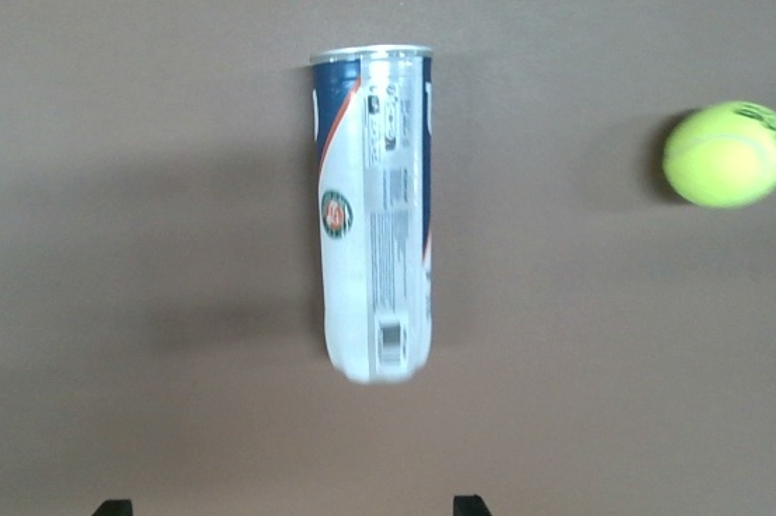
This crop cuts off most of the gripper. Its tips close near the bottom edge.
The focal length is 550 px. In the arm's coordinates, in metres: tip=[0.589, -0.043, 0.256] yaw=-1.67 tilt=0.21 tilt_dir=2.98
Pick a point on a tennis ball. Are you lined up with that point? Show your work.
Tennis ball: pixel (721, 150)
Going straight down, the gripper lands at: (317, 277)
Error right in the image ≈ 0.255 m
Error up in the image ≈ 0.093 m
Image right, in the arm's axes = (cos(yaw), sin(yaw)) = (cos(-1.67), sin(-1.67)) = (-0.099, -0.995)
Image up, in the arm's axes = (-sin(yaw), cos(yaw)) = (0.995, -0.099)
Move = error right × image right + error up × image up = 0.255 × (-0.099, -0.995) + 0.093 × (0.995, -0.099) = (0.067, -0.263) m
New position = tip + move = (0.589, -0.043) + (0.067, -0.263) = (0.656, -0.306) m
Distance to move = √(0.067² + (-0.263)²) = 0.271 m
Lined up (within 0.02 m)? 0.271 ≥ 0.02, so no
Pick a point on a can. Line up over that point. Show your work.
Can: pixel (372, 96)
Going straight down, the gripper lands at: (317, 277)
Error right in the image ≈ 0.035 m
Error up in the image ≈ 0.124 m
Image right, in the arm's axes = (cos(yaw), sin(yaw)) = (cos(-1.67), sin(-1.67)) = (-0.099, -0.995)
Image up, in the arm's axes = (-sin(yaw), cos(yaw)) = (0.995, -0.099)
Move = error right × image right + error up × image up = 0.035 × (-0.099, -0.995) + 0.124 × (0.995, -0.099) = (0.120, -0.047) m
New position = tip + move = (0.589, -0.043) + (0.120, -0.047) = (0.709, -0.090) m
Distance to move = √(0.120² + (-0.047)²) = 0.129 m
Lined up before moving (within 0.02 m)? 0.129 ≥ 0.02, so no
